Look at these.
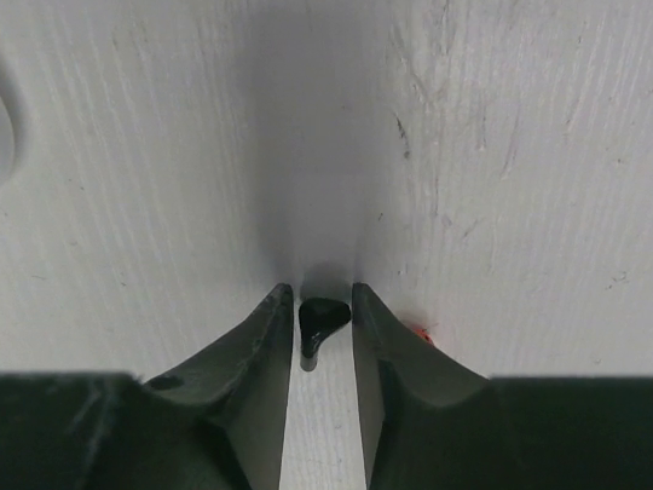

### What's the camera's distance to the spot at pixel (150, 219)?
13.8 cm

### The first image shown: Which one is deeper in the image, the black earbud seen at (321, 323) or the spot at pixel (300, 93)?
the black earbud seen at (321, 323)

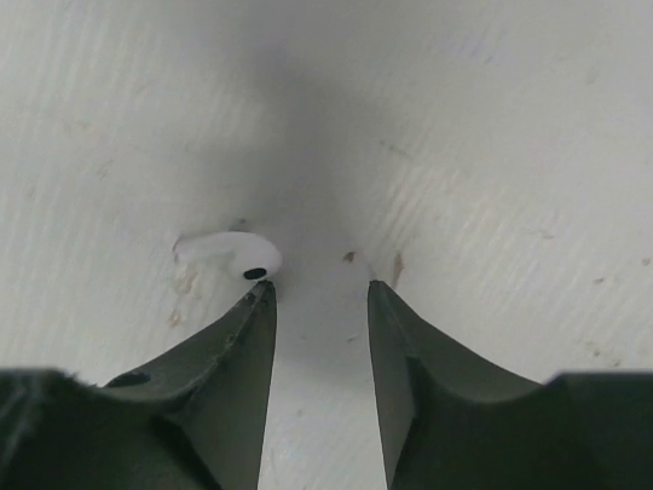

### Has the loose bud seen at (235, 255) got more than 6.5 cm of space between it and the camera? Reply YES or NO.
YES

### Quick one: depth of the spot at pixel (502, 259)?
15.5 cm

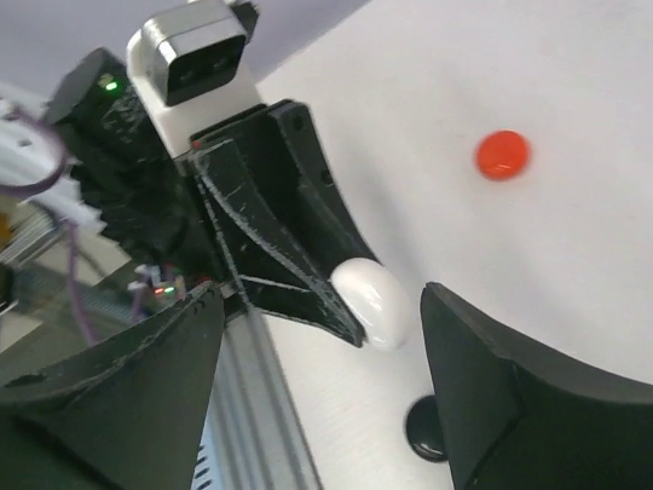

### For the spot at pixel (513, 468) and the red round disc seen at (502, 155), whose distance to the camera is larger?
the red round disc seen at (502, 155)

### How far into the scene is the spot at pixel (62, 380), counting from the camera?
7.4 cm

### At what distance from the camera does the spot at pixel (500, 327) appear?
10.5 cm

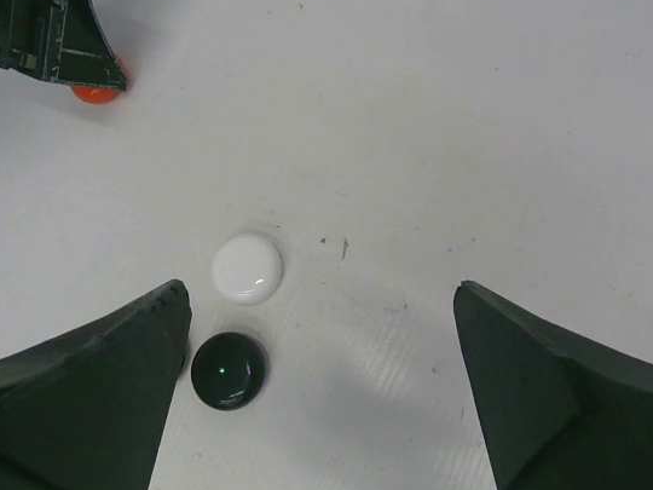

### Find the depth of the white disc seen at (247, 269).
31.7 cm

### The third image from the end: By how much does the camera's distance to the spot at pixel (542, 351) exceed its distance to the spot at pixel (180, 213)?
2.3 cm

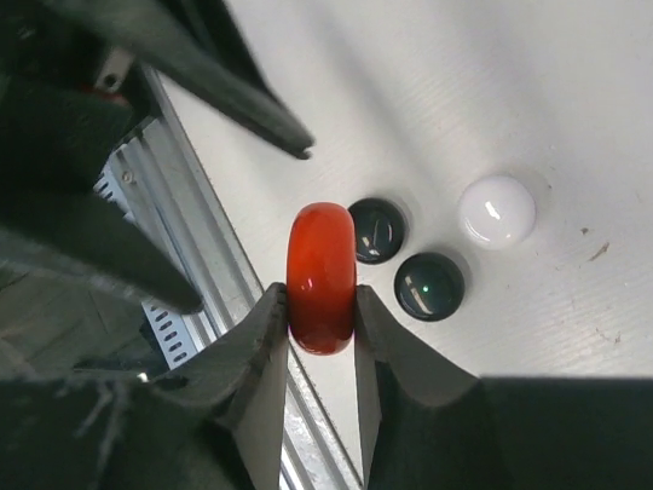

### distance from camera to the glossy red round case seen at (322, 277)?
13.1 cm

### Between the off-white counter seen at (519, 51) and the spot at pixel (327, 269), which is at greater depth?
the off-white counter seen at (519, 51)

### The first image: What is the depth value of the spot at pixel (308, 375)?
17.2 cm

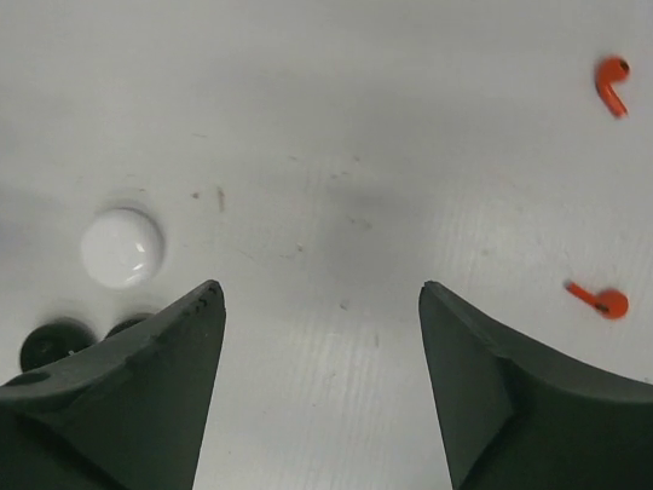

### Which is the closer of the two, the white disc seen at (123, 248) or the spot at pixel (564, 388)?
the spot at pixel (564, 388)

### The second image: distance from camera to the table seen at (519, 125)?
14.1 cm

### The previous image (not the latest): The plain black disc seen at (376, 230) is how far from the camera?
33.6 cm

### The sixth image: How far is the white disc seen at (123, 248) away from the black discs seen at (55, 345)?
8.0 cm

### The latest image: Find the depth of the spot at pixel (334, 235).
28.0 cm

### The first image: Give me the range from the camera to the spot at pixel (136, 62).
11.5 cm

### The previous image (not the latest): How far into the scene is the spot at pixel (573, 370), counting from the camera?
30.9 cm

